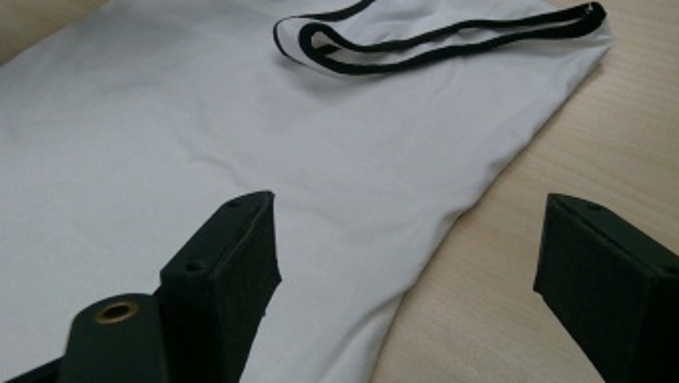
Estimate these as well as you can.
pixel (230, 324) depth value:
7.3 centimeters
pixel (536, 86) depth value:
22.9 centimeters
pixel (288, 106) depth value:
24.4 centimeters
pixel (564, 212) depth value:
8.7 centimeters
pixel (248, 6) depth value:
32.1 centimeters
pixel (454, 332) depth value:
15.6 centimeters
